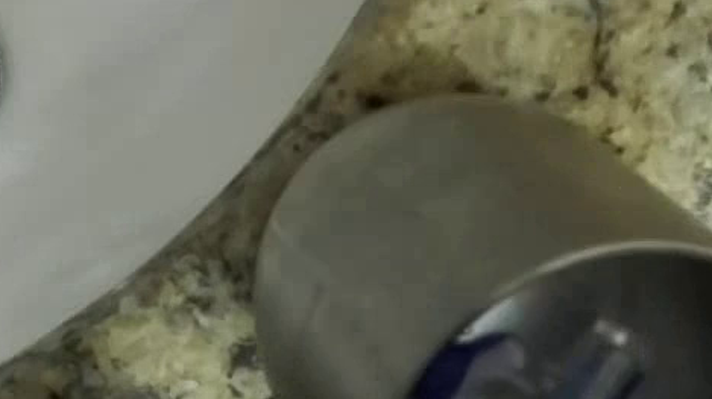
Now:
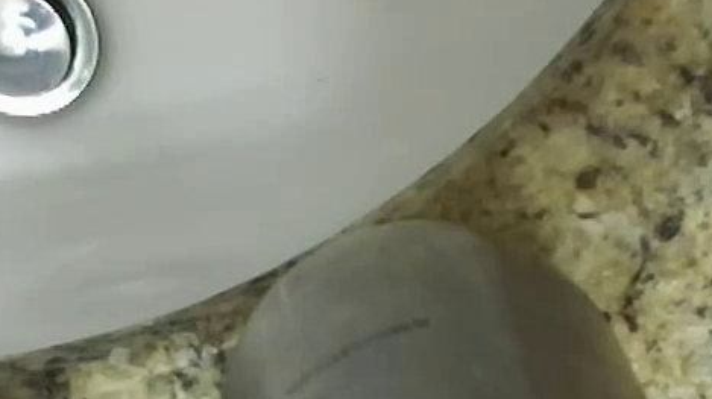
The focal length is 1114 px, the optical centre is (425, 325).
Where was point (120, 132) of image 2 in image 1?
[43, 125]
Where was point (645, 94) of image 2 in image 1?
out of view
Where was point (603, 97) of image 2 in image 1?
out of view
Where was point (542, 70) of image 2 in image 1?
out of view
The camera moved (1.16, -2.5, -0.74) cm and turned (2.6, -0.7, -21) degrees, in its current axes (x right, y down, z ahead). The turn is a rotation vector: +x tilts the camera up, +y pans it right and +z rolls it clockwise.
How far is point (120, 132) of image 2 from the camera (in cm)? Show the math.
Match in image 1: (43, 125)
Lens distortion: small
Without the rotation = (43, 125) rotated by (-2.6, 0.7, 21) degrees = (148, 57)
Parallax in y = 57 - 132 = -75 px
Pixels from centre = 57 - 325 = -268 px
Depth = (focal length * move down - pixels from centre * move ahead) / parallax = (1114 * (-2.5) - (-268) * (-0.74)) / (-75) = (-2785 - 198.32) / (-75) = -2983.32 / (-75) = 39.8 cm
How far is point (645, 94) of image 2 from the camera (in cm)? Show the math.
Match in image 1: out of view, so can't triangulate
Depth ≈ 25.7 cm
